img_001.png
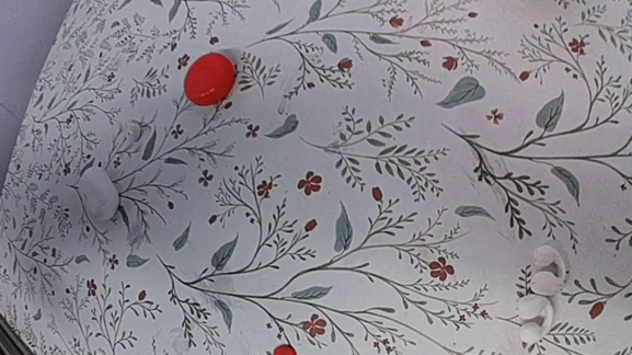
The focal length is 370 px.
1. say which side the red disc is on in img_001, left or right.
Left
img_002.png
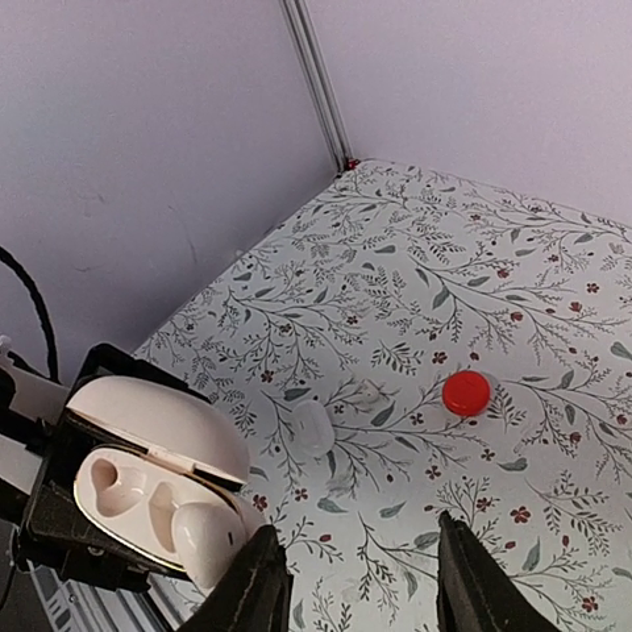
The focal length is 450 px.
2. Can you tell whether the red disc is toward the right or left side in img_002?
Right
